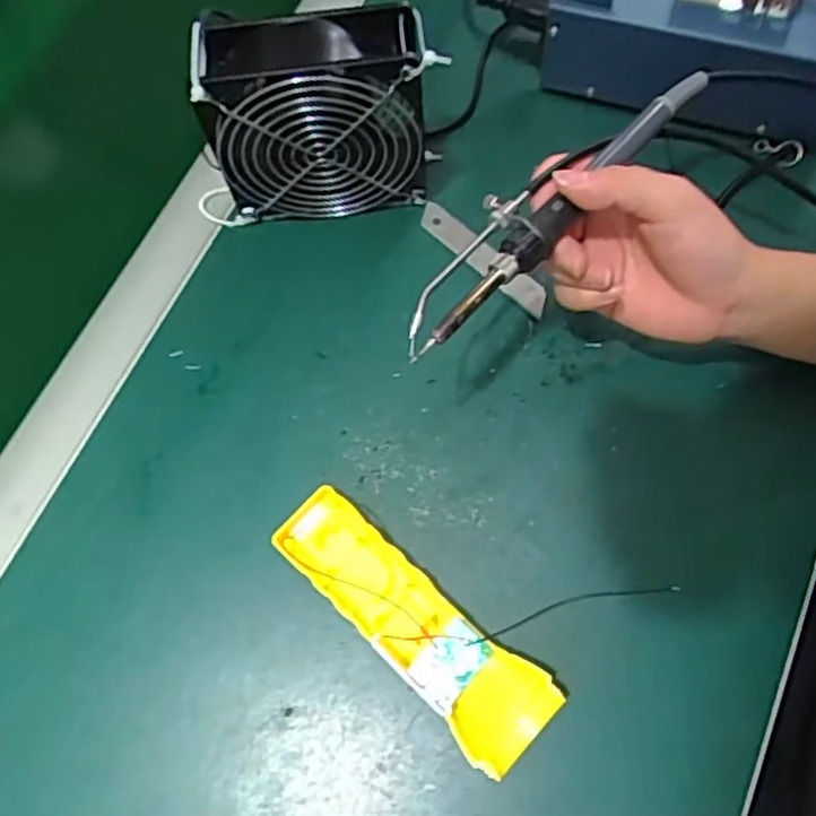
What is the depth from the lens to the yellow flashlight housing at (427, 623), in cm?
38.4
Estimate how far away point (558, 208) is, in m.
0.354
